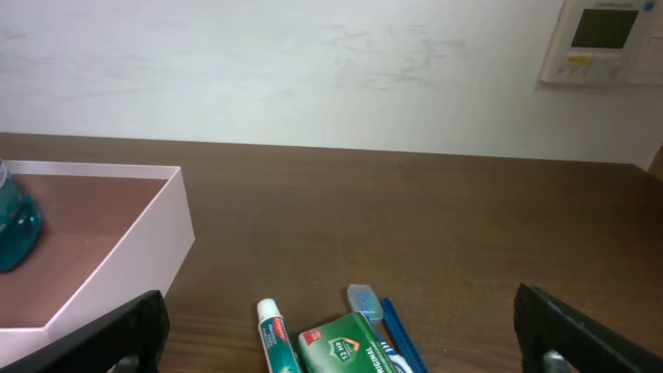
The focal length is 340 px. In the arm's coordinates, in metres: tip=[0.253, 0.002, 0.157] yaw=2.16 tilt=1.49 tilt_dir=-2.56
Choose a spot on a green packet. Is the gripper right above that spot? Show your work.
Green packet: at (339, 345)
Where the gripper would land: below the picture
Gap right in the picture ≈ 0.013 m
Gap up in the picture ≈ 0.088 m
Picture right, in the arm's axes = (cos(yaw), sin(yaw)) = (cos(2.16), sin(2.16)) = (-0.556, 0.831)
Picture up, in the arm's axes = (-sin(yaw), cos(yaw)) = (-0.831, -0.556)
Move = gap right × picture right + gap up × picture up = 0.013 × (-0.556, 0.831) + 0.088 × (-0.831, -0.556) = (-0.080, -0.038) m
Target = tip + move = (0.253, 0.002) + (-0.080, -0.038) = (0.173, -0.036) m
Length of the move = √((-0.080)² + (-0.038)²) = 0.089 m
Lined up (within 0.02 m)? 0.089 ≥ 0.02, so no
